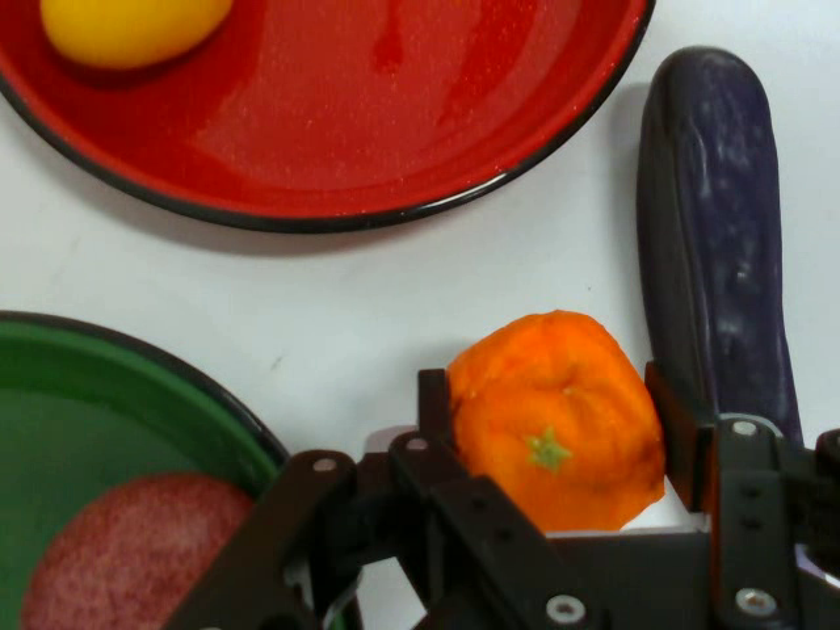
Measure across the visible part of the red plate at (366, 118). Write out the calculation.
Real size ~ 17.7 cm
Edge pixels: (20, 116), (592, 116)
Size in pixels = 592 - 20 = 572 px
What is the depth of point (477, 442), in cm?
17.4
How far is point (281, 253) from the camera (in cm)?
26.7
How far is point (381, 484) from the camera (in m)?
0.143
